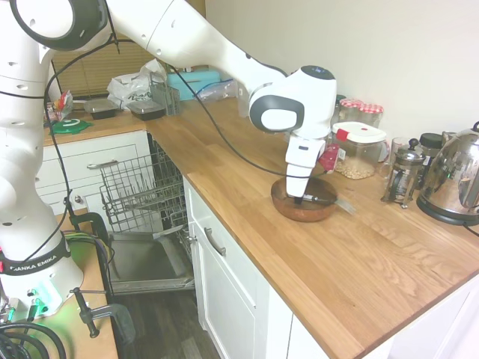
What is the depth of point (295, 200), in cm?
75.5
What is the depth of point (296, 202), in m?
0.76
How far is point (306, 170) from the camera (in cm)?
61.1
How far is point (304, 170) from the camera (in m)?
0.61
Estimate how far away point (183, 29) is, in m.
0.48
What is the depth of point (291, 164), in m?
0.62
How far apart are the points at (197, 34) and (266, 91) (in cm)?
16.1
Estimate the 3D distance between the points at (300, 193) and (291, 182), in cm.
3.1
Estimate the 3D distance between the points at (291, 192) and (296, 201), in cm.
12.2
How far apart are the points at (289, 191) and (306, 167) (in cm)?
6.8
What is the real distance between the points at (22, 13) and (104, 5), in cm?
11.1
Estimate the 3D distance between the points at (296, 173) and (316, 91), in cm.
16.9
